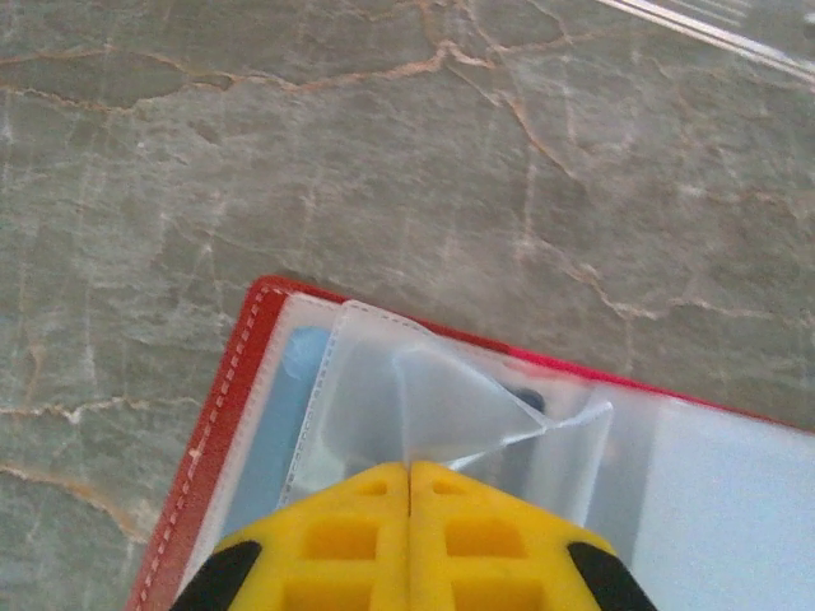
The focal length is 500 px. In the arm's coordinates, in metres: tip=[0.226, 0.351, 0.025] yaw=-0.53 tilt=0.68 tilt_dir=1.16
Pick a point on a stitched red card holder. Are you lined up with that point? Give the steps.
Stitched red card holder: at (229, 395)
Spot straight below the gripper: (419, 481)
Offset right in the picture ≈ -0.041 m
Offset up in the picture ≈ 0.017 m
Picture right, in the arm's axes = (cos(yaw), sin(yaw)) = (cos(-0.53), sin(-0.53)) = (0.863, -0.506)
Picture up, in the arm's axes = (-sin(yaw), cos(yaw)) = (0.506, 0.863)
Move = offset right × picture right + offset up × picture up = -0.041 × (0.863, -0.506) + 0.017 × (0.506, 0.863) = (-0.027, 0.035) m
Target = tip + move = (0.226, 0.351) + (-0.027, 0.035) = (0.199, 0.386) m
Distance to move = √((-0.027)² + 0.035²) = 0.044 m
Lined up (within 0.02 m)? 0.044 ≥ 0.02, so no
